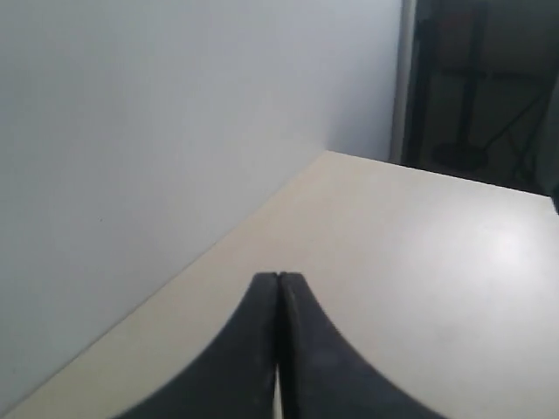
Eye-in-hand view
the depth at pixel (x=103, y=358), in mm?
554
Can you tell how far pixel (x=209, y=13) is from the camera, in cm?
61.2
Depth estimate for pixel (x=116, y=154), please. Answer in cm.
53.1
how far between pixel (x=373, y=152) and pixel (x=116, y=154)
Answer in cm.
103.5
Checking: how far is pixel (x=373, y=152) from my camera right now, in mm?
1426
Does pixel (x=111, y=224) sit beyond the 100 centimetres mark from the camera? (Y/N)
N
